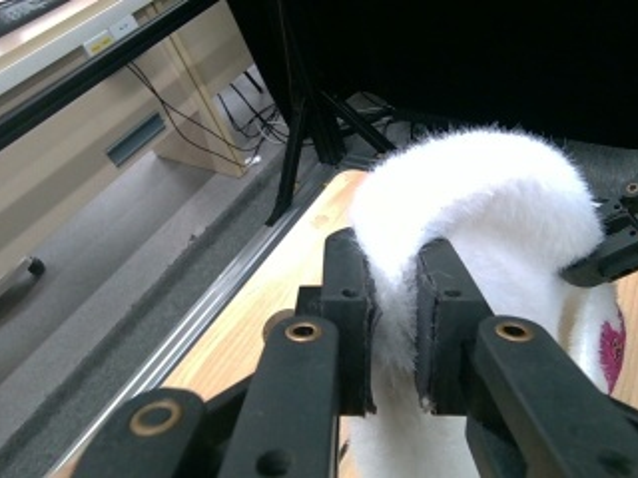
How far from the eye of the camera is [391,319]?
96 millimetres

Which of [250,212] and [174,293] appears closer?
[174,293]

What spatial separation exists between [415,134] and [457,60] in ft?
1.224

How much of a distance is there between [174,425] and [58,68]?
134.3cm

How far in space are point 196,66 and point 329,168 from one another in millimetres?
579

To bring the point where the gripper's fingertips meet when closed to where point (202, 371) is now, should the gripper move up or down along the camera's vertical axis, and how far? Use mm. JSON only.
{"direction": "down", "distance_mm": 133}

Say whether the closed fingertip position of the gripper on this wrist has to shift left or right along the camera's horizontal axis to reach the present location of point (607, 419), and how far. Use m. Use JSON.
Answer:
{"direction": "right", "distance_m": 0.019}

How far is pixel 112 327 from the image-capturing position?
1.376 metres

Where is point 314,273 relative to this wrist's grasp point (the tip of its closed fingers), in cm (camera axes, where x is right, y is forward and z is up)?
(-2.1, 38.7, -3.4)

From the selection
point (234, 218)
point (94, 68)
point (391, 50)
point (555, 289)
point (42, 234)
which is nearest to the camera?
point (555, 289)

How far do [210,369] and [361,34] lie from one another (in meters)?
1.277

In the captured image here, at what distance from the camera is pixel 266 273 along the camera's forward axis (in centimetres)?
52.2

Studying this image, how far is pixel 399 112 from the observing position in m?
1.571

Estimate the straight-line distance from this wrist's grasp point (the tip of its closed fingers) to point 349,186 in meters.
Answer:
0.479

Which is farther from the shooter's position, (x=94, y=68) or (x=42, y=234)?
(x=42, y=234)

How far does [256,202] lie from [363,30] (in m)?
0.688

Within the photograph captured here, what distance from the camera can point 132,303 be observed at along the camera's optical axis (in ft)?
4.655

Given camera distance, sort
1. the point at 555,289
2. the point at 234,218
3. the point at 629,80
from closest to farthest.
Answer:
the point at 555,289 → the point at 629,80 → the point at 234,218

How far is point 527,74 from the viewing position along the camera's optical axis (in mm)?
1142

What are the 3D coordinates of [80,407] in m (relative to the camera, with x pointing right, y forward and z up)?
(-0.657, 1.215, -0.466)

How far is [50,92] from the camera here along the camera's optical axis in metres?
0.842

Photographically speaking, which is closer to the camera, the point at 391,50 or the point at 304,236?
the point at 304,236

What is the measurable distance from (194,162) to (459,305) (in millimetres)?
1869

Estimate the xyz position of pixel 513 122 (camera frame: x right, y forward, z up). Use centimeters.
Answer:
(59.3, 128.4, 35.5)

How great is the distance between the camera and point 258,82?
2070 millimetres

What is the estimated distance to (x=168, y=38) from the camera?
1.348 metres

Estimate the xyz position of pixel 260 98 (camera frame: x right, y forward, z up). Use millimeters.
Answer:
(-278, 2074, 672)
